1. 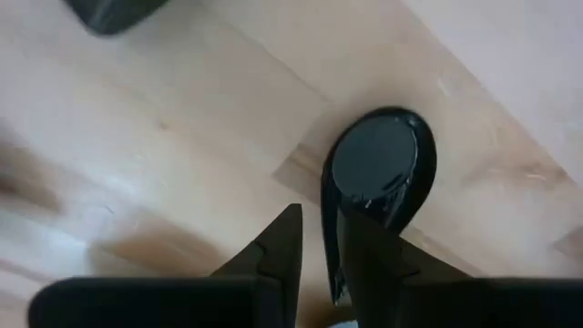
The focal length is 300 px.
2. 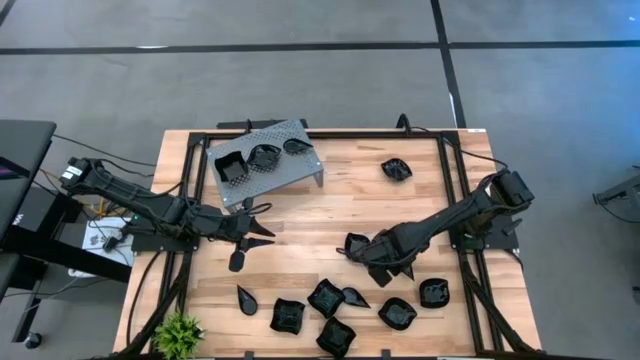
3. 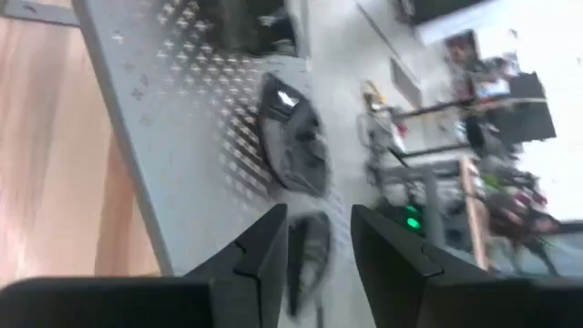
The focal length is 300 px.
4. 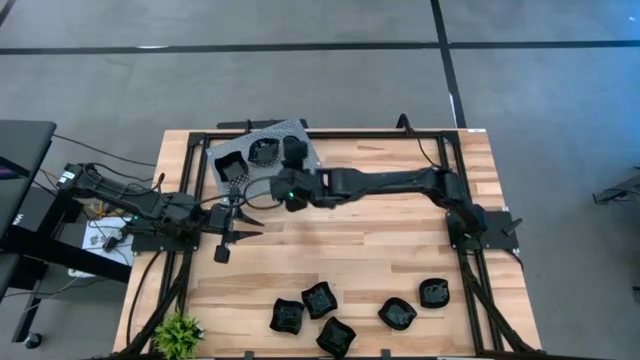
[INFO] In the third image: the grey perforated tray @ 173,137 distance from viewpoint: 177 mm
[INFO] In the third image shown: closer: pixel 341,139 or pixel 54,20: pixel 54,20
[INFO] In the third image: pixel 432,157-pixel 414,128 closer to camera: pixel 432,157
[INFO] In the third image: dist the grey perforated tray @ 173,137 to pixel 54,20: 191 mm
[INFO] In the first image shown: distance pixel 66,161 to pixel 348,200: 126 mm
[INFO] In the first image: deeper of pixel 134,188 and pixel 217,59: pixel 134,188
